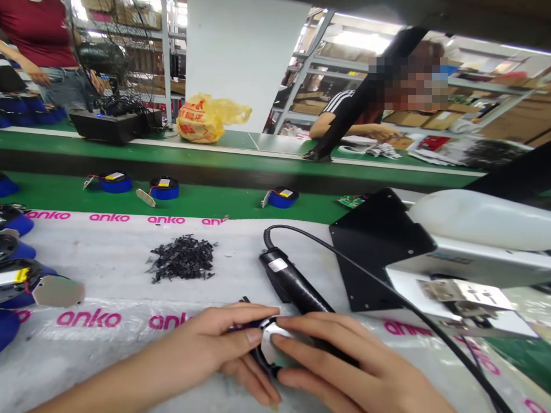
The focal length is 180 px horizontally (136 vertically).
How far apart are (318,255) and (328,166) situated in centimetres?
56.6

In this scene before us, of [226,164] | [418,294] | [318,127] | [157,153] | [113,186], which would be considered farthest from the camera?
[318,127]

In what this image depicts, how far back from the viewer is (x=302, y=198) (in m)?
0.49

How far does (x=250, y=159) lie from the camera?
625 millimetres

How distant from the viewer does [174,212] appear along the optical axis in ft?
1.03

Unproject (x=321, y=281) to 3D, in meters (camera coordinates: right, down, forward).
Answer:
(0.061, 0.145, 0.299)

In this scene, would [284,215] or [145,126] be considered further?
[145,126]

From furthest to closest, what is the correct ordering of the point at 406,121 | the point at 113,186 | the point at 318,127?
the point at 406,121 > the point at 318,127 > the point at 113,186

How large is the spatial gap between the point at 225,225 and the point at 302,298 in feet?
0.56

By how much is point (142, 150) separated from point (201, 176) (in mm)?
233

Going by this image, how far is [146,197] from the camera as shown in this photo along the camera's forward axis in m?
0.28

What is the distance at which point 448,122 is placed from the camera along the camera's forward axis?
2.48 meters

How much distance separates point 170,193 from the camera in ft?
1.07

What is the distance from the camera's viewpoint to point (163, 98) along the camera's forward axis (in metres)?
1.31

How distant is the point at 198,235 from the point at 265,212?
0.17 meters

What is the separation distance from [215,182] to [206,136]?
25.9cm

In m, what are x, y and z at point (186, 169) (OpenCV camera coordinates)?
(-0.237, -0.138, 0.445)

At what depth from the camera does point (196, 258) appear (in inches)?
9.16

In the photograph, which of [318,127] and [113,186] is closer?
[113,186]

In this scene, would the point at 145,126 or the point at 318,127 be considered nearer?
the point at 145,126

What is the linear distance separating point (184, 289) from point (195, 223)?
0.14m

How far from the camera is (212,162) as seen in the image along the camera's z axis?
0.56 meters

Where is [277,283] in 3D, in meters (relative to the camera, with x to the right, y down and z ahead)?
(0.001, 0.135, 0.251)
